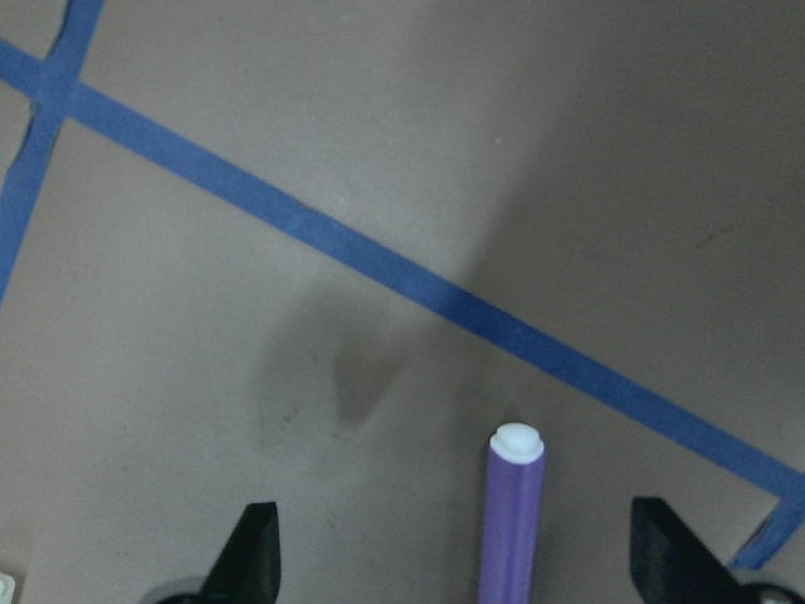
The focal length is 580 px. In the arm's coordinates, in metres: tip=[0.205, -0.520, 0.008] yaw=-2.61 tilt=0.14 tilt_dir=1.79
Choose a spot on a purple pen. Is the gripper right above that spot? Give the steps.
Purple pen: pixel (516, 462)
Going straight down, the gripper lands at: (449, 474)
Gap right in the picture ≈ 0.019 m
Gap up in the picture ≈ 0.012 m
Picture right, in the arm's axes = (cos(yaw), sin(yaw)) = (cos(-2.61), sin(-2.61)) = (-0.862, -0.507)
Picture up, in the arm's axes = (-sin(yaw), cos(yaw)) = (0.507, -0.862)
Move = gap right × picture right + gap up × picture up = 0.019 × (-0.862, -0.507) + 0.012 × (0.507, -0.862) = (-0.010, -0.020) m
Goal = tip + move = (0.205, -0.520) + (-0.010, -0.020) = (0.195, -0.540) m
Distance to move = √((-0.010)² + (-0.020)²) = 0.022 m
Lined up (within 0.02 m)? 0.022 ≥ 0.02, so no
